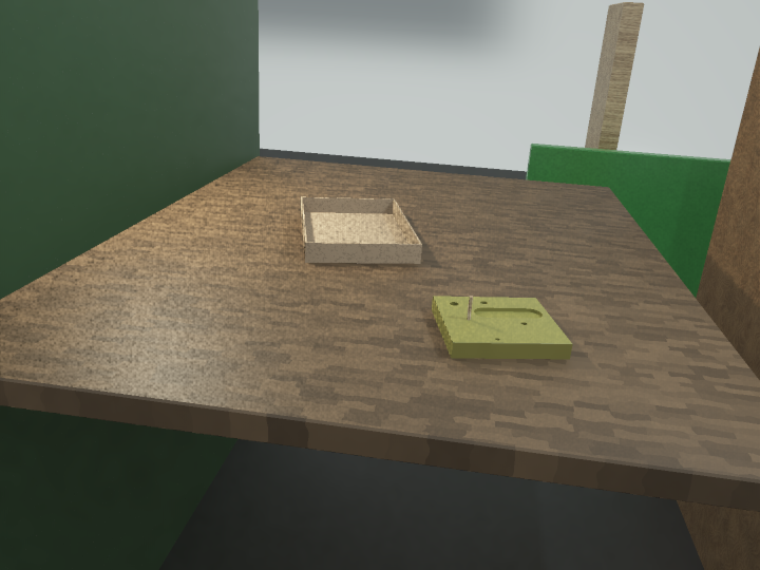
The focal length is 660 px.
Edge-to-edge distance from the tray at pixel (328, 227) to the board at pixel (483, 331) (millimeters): 161
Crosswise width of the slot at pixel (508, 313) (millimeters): 28
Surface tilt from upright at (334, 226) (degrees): 90
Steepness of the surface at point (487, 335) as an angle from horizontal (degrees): 0
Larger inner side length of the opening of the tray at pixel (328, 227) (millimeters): 246
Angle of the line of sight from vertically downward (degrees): 68
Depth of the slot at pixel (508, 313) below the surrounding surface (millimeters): 4
